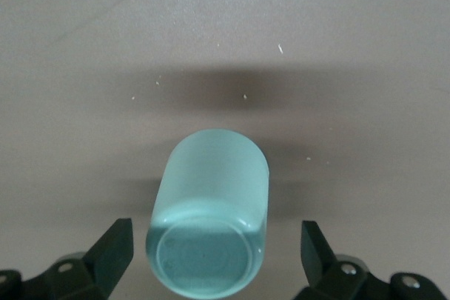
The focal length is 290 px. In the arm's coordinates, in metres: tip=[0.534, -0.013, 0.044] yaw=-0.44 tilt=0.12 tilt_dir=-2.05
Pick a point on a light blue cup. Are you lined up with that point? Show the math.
Light blue cup: pixel (206, 235)
Spot straight below the gripper: (219, 227)
Gap right in the picture ≈ -0.003 m
Gap up in the picture ≈ 0.018 m (measured in the arm's xy plane; from this camera angle, the point appears below the landing spot)
Picture right, in the arm's axes = (cos(yaw), sin(yaw)) = (cos(-0.44), sin(-0.44)) = (0.905, -0.426)
Picture up, in the arm's axes = (-sin(yaw), cos(yaw)) = (0.426, 0.905)
Move = gap right × picture right + gap up × picture up = -0.003 × (0.905, -0.426) + 0.018 × (0.426, 0.905) = (0.005, 0.018) m
Goal = tip + move = (0.534, -0.013) + (0.005, 0.018) = (0.539, 0.005) m
Length of the move = √(0.005² + 0.018²) = 0.019 m
Lined up (within 0.02 m)? 0.019 < 0.02, so yes
